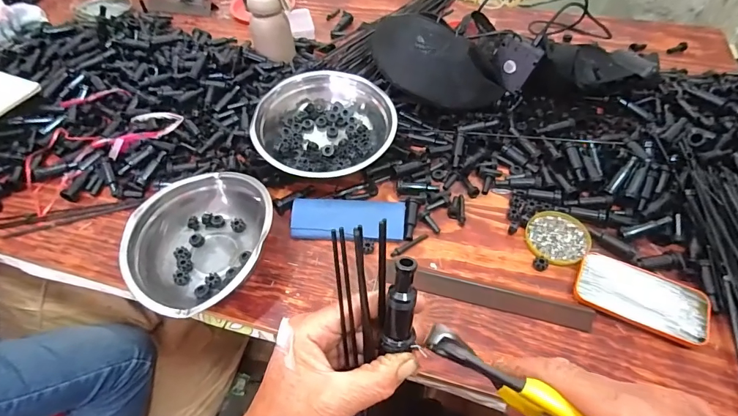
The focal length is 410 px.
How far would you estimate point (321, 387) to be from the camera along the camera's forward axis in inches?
10.01

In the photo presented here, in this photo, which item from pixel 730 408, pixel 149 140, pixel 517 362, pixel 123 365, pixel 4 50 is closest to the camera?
pixel 517 362

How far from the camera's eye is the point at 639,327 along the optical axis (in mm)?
492

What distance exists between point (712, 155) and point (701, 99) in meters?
0.173

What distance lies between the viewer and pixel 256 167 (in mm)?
638

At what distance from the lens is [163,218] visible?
555 millimetres

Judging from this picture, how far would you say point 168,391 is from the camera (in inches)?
41.34

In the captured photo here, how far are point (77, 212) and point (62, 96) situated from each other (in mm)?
297

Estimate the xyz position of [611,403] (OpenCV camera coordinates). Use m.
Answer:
(0.127, 0.102, 0.212)

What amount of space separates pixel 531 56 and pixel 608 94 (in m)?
0.183

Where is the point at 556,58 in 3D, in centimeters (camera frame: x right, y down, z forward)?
(31.8, -25.4, 69.3)

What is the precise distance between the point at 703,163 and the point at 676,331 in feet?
0.952

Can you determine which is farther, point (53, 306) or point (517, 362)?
point (53, 306)

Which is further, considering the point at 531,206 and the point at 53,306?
the point at 53,306

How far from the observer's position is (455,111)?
71.1 centimetres

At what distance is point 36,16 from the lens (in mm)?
1018

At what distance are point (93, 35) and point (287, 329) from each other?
91.3 cm

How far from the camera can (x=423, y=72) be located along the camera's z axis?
27.16 inches

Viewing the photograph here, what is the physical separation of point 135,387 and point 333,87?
0.697m

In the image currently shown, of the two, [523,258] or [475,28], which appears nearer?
[523,258]

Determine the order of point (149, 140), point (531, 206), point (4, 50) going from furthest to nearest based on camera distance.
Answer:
1. point (4, 50)
2. point (149, 140)
3. point (531, 206)

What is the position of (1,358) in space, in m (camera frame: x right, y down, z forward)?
(-0.613, 0.251, 0.680)

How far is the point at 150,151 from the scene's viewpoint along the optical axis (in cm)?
68.4
